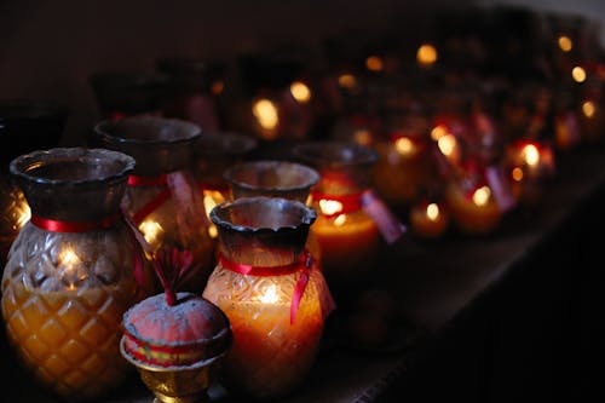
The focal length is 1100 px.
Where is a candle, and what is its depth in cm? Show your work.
Position in the image: (270, 338)
Opposite edges: (258, 396), (283, 278)
Apparent span = √((283 − 258)² + (396 − 278)²) = 121 px
Actual span ≈ 9.9 cm
Depth = focal length × actual span ÷ apparent span = 1100 × 9.9 ÷ 121 = 90.0 cm
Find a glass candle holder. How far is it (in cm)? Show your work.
Position in the image: (269, 295)
Opposite edges: (261, 196), (274, 397)
Apparent span = √((274 − 261)² + (397 − 196)²) = 201 px
Actual span ≈ 16.5 cm
Depth = focal length × actual span ÷ apparent span = 1100 × 16.5 ÷ 201 = 90.3 cm
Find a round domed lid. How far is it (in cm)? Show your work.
Position in the image: (176, 330)
Opposite edges: (124, 332), (230, 329)
Apparent span = √((230 − 124)² + (332 − 329)²) = 106 px
Actual span ≈ 8.0 cm
Depth = focal length × actual span ÷ apparent span = 1100 × 8.0 ÷ 106 = 83.0 cm
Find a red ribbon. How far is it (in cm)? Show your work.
Position in the image: (278, 271)
Opposite edges: (219, 260), (307, 282)
Apparent span = √((307 − 219)² + (282 − 260)²) = 91 px
Actual span ≈ 7.5 cm
Depth = focal length × actual span ÷ apparent span = 1100 × 7.5 ÷ 91 = 90.7 cm
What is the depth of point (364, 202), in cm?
110.2
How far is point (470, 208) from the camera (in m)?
1.348
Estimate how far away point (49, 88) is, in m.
1.129
